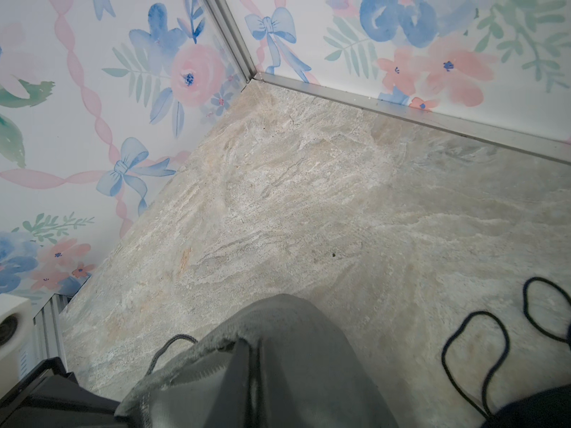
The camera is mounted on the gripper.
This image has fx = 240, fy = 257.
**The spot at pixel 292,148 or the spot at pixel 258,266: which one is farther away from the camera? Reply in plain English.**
Of the spot at pixel 292,148 and the spot at pixel 258,266, the camera is farther from the spot at pixel 292,148.

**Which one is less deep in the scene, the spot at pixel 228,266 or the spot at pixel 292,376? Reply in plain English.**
The nearer to the camera, of the spot at pixel 228,266 and the spot at pixel 292,376, is the spot at pixel 292,376.

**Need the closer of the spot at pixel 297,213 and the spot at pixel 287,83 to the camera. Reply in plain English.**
Between the spot at pixel 297,213 and the spot at pixel 287,83, the one that comes first in depth is the spot at pixel 297,213.

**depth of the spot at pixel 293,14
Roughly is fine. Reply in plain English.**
The spot at pixel 293,14 is at a depth of 0.40 m.

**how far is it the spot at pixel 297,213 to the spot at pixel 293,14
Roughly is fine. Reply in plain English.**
A straight line from the spot at pixel 297,213 to the spot at pixel 293,14 would be 0.31 m long.

